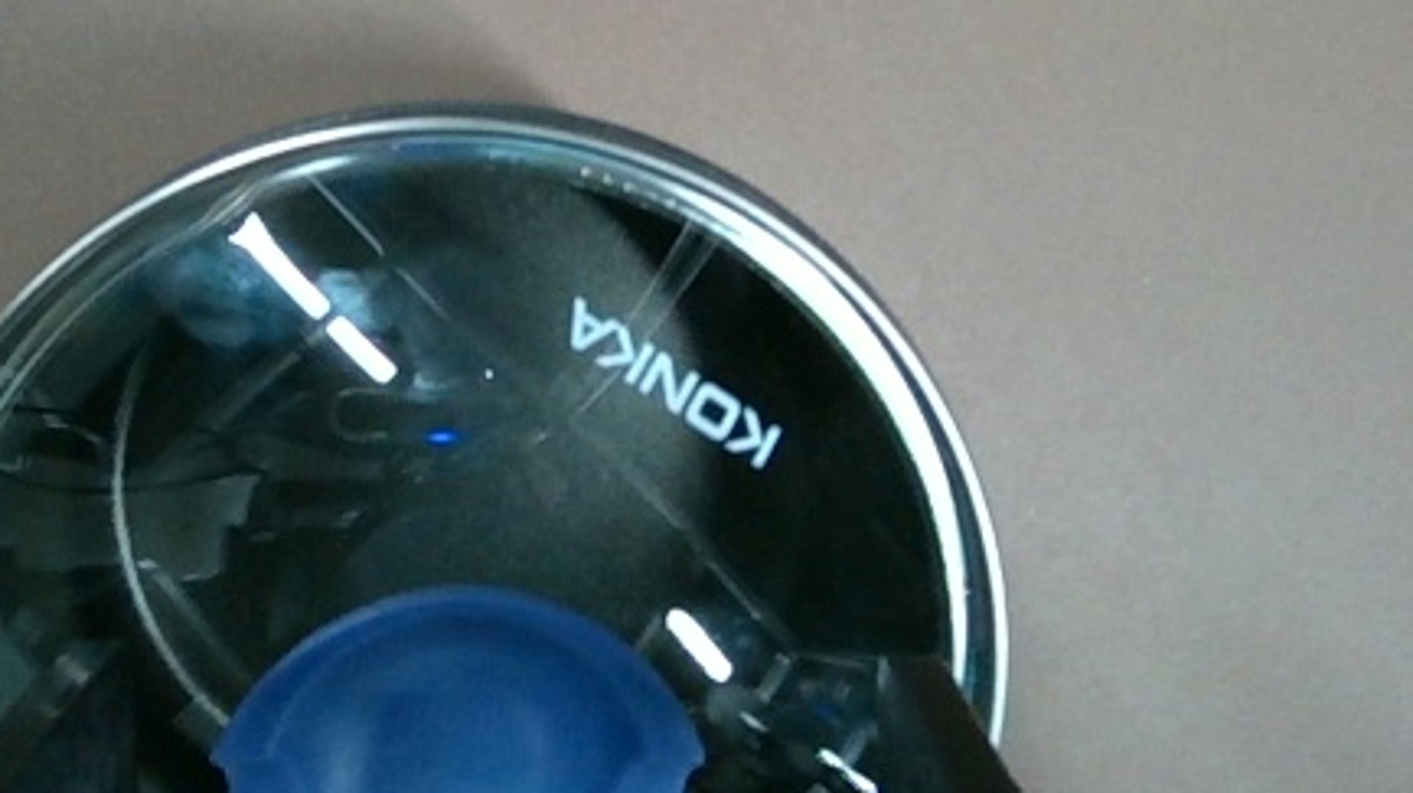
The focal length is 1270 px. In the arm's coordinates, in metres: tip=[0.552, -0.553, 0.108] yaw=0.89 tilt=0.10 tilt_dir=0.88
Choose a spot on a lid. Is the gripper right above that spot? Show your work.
Lid: at (399, 350)
Where the gripper would land: (508, 727)
Error right in the image ≈ -0.016 m
Error up in the image ≈ 0.040 m
Image right, in the arm's axes = (cos(yaw), sin(yaw)) = (cos(0.89), sin(0.89)) = (0.629, 0.777)
Image up, in the arm's axes = (-sin(yaw), cos(yaw)) = (-0.777, 0.629)
Move = error right * image right + error up * image up = -0.016 * (0.629, 0.777) + 0.040 * (-0.777, 0.629) = (-0.041, 0.013) m
New position = tip + move = (0.552, -0.553) + (-0.041, 0.013) = (0.511, -0.540) m
Distance to move = sqrt((-0.041)^2 + 0.013^2) = 0.043 m
Lined up (within 0.02 m)? 0.043 >= 0.02, so no
